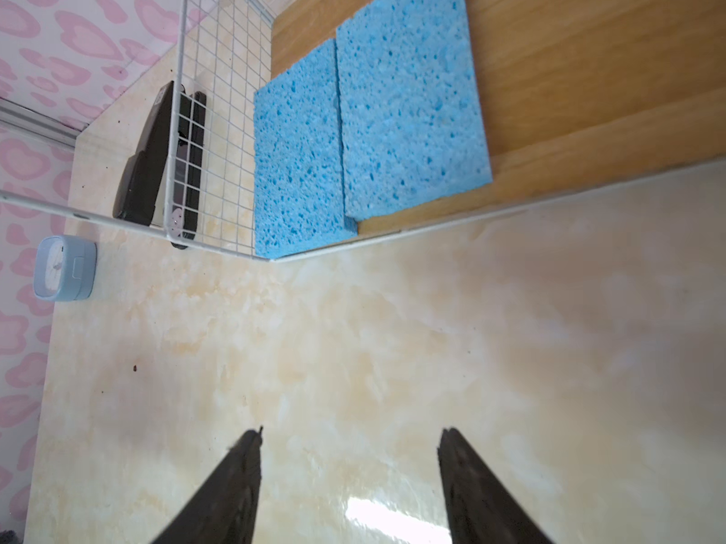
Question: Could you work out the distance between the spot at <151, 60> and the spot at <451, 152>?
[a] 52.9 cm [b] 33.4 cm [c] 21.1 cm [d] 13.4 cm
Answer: [a]

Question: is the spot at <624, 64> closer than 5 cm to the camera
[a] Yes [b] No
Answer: [b]

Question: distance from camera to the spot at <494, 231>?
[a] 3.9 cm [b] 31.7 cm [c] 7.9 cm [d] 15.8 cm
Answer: [d]

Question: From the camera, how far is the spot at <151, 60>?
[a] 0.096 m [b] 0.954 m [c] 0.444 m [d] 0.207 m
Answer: [c]

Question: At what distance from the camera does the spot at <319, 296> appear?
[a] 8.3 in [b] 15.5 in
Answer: [a]

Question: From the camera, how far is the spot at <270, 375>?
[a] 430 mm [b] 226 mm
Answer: [b]

